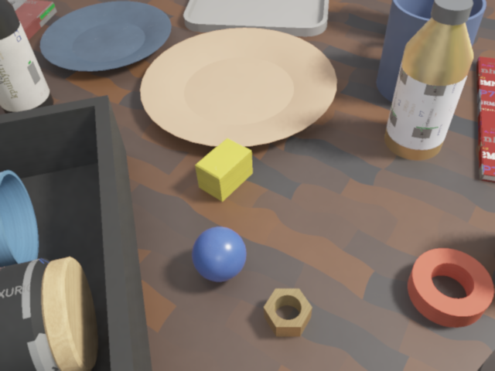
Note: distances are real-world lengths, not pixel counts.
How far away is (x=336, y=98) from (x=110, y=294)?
357 millimetres

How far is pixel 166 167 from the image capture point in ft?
1.622

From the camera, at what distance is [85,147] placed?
0.480 m

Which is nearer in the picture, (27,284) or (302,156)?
(27,284)

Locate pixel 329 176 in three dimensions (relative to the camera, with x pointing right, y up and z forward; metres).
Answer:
(0.081, 0.009, 0.476)

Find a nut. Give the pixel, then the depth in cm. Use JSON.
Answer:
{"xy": [292, 301], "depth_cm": 37.7}

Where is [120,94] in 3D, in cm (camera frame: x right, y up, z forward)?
(-15.5, 11.1, 58.0)

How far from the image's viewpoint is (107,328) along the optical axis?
37.5cm

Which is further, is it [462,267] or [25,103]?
[25,103]

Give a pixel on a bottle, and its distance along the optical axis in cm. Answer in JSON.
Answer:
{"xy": [430, 82], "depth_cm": 41.7}

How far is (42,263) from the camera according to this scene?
32.9 centimetres

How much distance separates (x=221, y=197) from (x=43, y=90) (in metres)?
0.260

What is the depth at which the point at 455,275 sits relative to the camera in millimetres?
391

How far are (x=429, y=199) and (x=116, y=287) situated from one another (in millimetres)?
298

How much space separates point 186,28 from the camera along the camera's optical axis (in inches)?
26.59

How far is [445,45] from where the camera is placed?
398 millimetres

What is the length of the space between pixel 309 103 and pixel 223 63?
0.456 ft

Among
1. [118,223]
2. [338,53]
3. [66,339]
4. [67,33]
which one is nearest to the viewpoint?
[66,339]

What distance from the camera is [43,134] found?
17.98 inches
